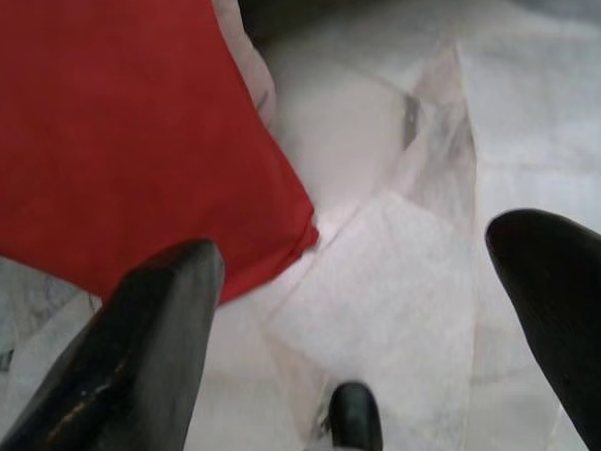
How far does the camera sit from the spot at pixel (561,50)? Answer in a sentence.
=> It's roughly 69.4 centimetres from the lens.
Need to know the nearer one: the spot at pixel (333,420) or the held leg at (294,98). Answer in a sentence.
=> No held leg in view, so I can't say.
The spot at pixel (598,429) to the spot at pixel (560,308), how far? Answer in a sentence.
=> The distance is about 2.0 centimetres.
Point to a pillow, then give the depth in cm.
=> (109,131), 38.7 centimetres
